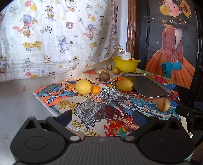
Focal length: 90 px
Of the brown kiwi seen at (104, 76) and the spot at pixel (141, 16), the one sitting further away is the spot at pixel (141, 16).
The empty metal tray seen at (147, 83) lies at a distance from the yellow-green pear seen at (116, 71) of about 21 cm.
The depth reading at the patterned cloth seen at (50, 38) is 27 cm.
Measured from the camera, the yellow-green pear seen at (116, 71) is 58 cm away.
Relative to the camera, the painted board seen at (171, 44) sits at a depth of 70 cm.
